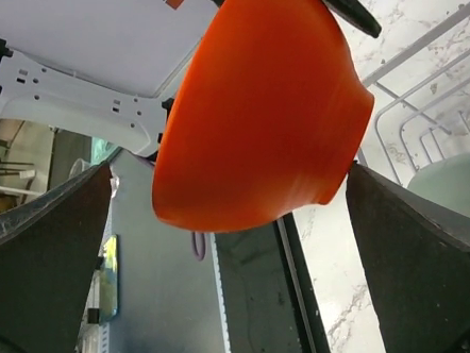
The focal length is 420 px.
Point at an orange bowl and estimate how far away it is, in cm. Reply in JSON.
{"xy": [267, 124], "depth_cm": 12.9}
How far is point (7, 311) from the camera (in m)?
0.08
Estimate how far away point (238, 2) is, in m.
0.13
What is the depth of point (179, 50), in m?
0.86
